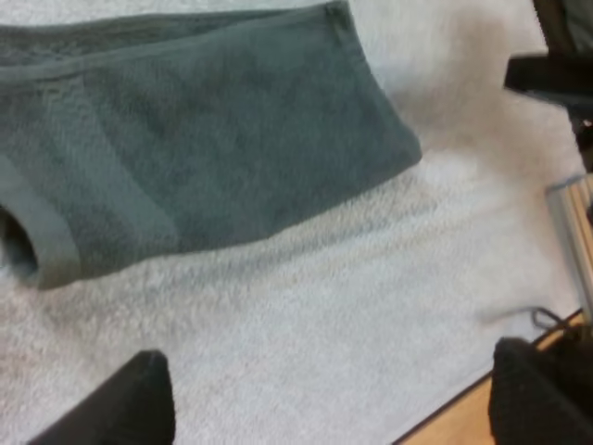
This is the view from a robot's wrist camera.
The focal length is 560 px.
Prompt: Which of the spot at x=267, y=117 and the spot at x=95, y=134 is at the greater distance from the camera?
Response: the spot at x=267, y=117

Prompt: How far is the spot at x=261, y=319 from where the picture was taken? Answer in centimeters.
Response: roughly 36.2 centimetres

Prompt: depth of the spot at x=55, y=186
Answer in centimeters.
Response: roughly 30.4 centimetres

